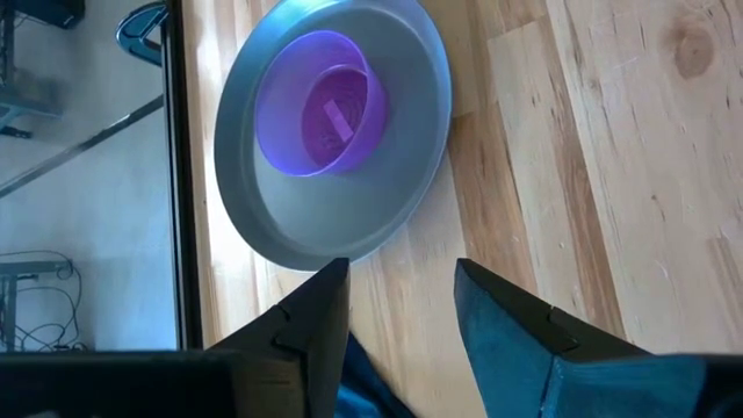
Q1. Whether the plate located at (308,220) is to the gripper's right. Reply YES or NO.
A1. NO.

